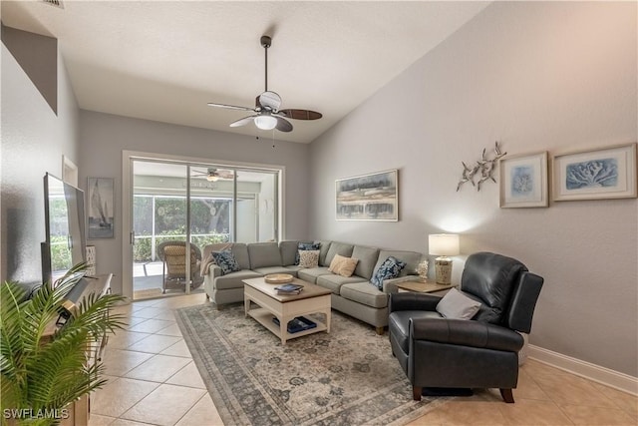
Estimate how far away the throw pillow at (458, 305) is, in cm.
244.5
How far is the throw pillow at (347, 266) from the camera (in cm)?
435.9
